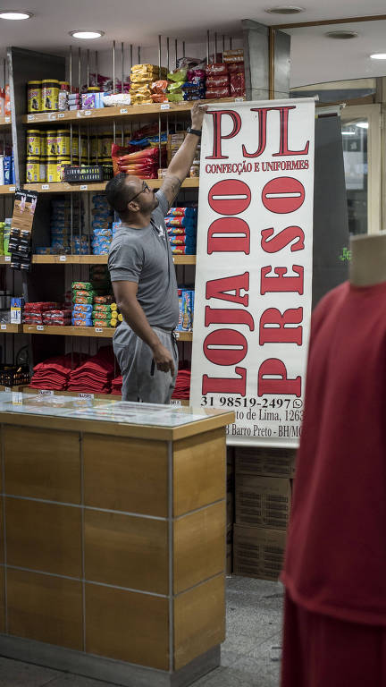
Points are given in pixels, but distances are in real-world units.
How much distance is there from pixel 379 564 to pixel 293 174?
10.8 ft

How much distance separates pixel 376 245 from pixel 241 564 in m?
3.45

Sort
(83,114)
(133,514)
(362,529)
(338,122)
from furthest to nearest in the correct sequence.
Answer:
(83,114)
(338,122)
(133,514)
(362,529)

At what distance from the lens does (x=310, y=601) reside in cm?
129

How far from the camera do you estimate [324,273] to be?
436 centimetres

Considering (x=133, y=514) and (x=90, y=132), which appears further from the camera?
(x=90, y=132)

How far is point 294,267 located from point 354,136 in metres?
0.75

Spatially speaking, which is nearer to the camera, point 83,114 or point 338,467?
point 338,467

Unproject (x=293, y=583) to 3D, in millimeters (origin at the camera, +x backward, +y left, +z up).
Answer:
(-1339, -158, -378)

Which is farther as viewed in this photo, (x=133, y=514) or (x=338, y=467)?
(x=133, y=514)

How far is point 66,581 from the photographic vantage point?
325cm

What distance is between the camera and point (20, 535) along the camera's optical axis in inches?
133

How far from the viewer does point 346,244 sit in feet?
14.2

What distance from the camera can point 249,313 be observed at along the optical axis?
437 centimetres

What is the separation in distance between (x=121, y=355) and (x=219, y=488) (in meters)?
1.17

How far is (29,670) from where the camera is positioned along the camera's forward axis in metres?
3.31

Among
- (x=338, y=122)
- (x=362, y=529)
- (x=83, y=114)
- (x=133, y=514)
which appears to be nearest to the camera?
(x=362, y=529)

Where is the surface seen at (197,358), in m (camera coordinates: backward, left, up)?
(-4.47, -0.03, -0.08)

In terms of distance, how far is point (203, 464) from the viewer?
315cm

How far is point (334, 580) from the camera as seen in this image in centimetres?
127

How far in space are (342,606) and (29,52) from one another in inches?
203

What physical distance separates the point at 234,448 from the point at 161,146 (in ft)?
6.27

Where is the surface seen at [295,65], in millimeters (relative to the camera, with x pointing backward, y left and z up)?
(-4852, -584, 1584)
